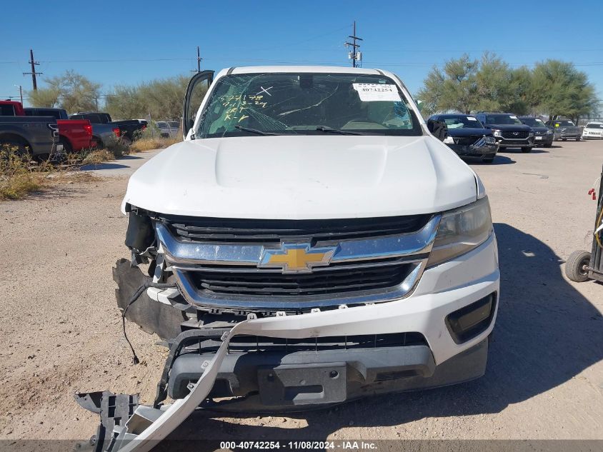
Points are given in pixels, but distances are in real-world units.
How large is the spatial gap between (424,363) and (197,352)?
1003mm

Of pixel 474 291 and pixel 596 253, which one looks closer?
pixel 474 291

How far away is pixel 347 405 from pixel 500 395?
881 mm

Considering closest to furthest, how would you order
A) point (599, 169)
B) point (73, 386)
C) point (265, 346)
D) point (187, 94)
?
point (265, 346) → point (73, 386) → point (187, 94) → point (599, 169)

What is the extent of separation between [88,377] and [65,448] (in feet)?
2.08

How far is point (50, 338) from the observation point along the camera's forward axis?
3.45 metres

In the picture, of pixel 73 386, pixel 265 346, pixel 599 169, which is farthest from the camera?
pixel 599 169

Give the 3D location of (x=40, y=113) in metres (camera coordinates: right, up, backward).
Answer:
(-9.35, 4.04, -17.49)

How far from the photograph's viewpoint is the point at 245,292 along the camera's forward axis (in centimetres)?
221

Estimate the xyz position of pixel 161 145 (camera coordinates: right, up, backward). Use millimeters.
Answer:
(-6984, 4037, -24412)

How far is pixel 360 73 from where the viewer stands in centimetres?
417

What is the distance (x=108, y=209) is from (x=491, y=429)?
7018 millimetres

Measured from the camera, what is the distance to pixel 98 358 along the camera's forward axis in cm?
316

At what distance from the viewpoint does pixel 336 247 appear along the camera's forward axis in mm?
2117

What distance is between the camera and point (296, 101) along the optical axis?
12.7 ft

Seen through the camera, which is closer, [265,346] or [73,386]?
[265,346]

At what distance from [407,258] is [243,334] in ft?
2.60

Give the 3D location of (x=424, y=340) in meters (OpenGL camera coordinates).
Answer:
(0.55, -0.52, -2.20)

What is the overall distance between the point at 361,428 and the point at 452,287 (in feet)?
2.94

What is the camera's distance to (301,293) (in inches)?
85.2

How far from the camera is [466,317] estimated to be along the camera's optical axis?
2288 millimetres

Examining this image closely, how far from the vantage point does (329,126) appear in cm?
367

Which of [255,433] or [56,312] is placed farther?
[56,312]
